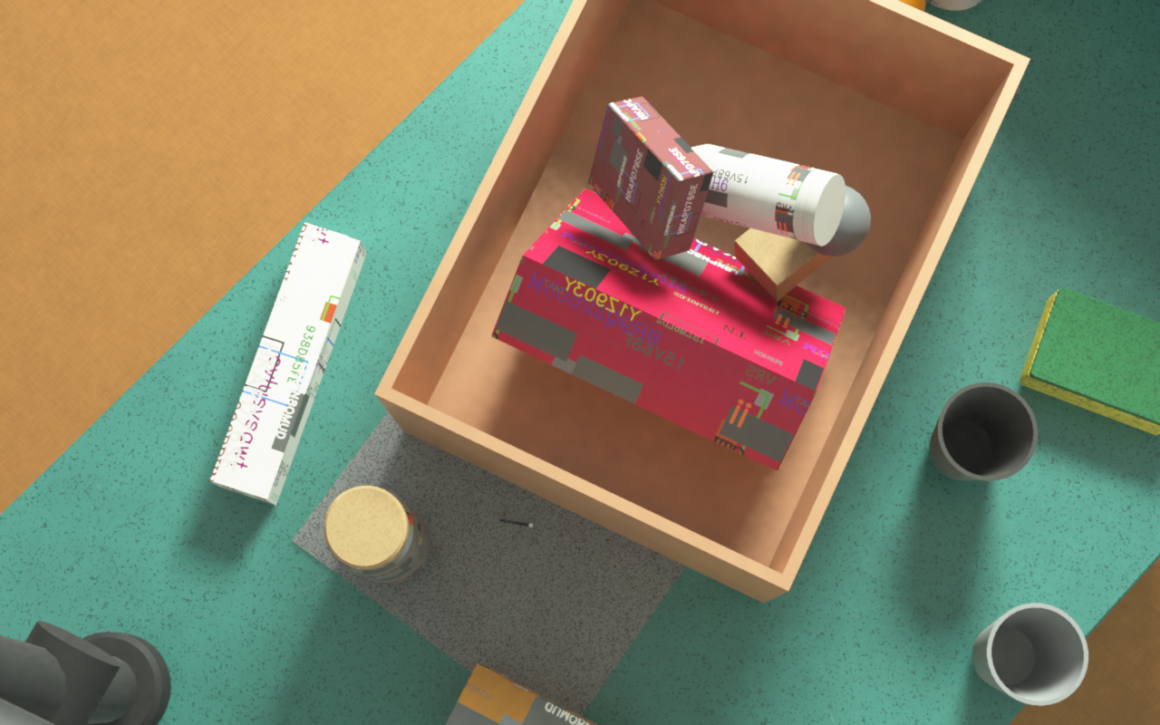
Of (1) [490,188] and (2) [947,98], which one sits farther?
(2) [947,98]

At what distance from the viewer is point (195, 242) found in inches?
84.55

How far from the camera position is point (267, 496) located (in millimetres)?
1265

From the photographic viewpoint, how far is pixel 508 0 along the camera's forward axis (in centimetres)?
220.1

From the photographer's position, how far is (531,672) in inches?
50.27

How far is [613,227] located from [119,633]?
464 millimetres

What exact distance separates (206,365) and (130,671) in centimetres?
23.7

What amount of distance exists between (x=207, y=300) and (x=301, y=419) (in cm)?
88.6

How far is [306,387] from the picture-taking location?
1.280 metres

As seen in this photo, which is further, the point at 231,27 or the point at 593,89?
the point at 231,27

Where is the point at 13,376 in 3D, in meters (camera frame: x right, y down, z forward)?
(-0.694, 0.017, 2.119)

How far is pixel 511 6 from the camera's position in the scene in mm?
2200

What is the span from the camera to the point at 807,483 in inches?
50.49

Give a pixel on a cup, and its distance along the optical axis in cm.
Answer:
[1032, 654], 127.3 cm

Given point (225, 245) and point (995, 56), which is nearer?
point (995, 56)

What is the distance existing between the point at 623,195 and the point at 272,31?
1149mm

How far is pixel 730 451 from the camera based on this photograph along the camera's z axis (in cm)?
130.2

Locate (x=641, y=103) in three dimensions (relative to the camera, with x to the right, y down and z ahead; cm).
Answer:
(4.1, -17.5, 116.8)
